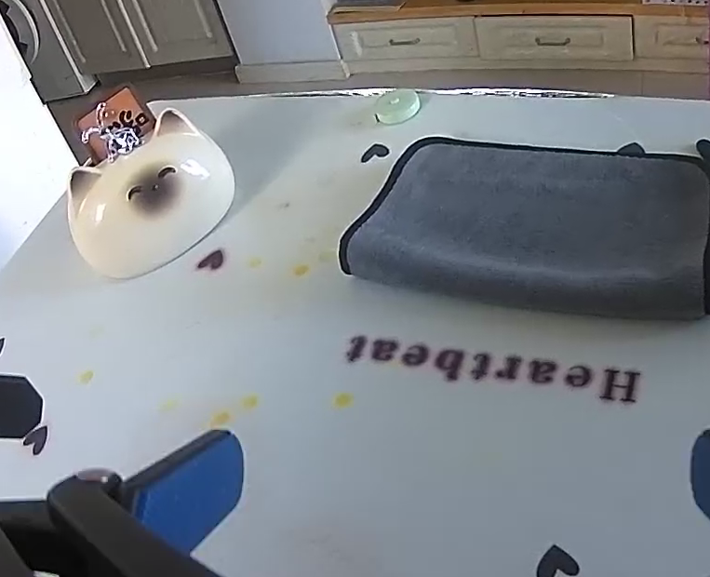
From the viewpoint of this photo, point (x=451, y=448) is 45.4 centimetres away.
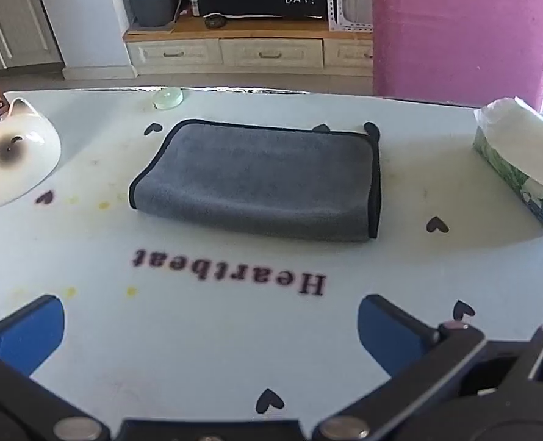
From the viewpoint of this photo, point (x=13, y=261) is 51.9 centimetres away.
